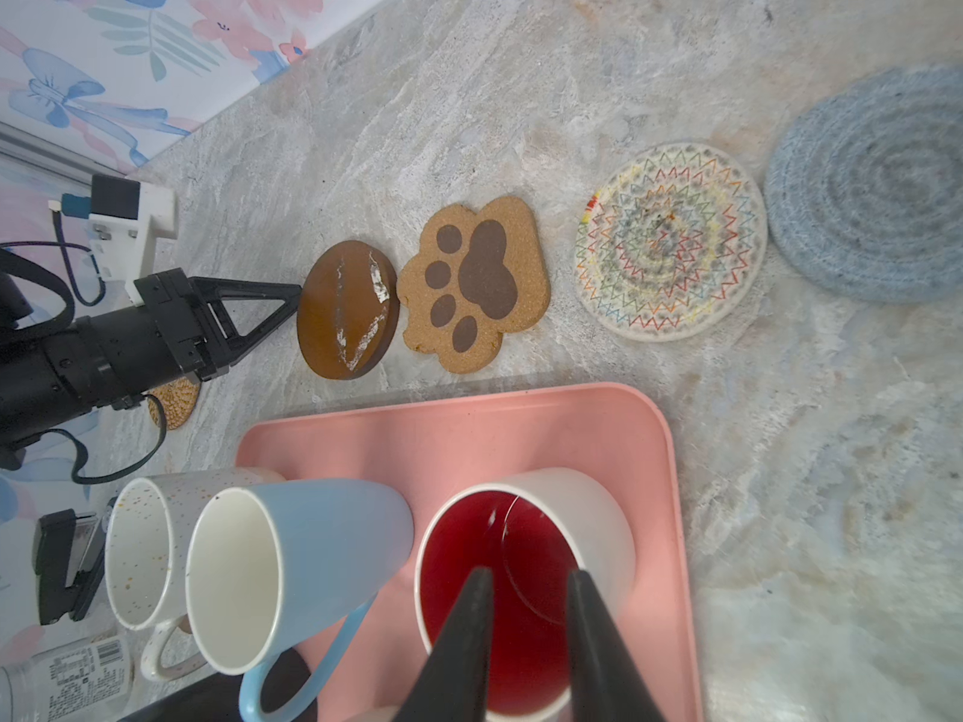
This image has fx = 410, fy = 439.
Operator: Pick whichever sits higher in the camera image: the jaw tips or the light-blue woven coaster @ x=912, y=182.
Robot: The light-blue woven coaster @ x=912, y=182.
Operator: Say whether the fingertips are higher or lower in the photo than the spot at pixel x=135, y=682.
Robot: Higher.
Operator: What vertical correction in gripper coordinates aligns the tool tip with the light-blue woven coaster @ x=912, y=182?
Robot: Up by 7.4 cm.
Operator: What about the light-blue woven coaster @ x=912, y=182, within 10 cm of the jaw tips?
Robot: No.
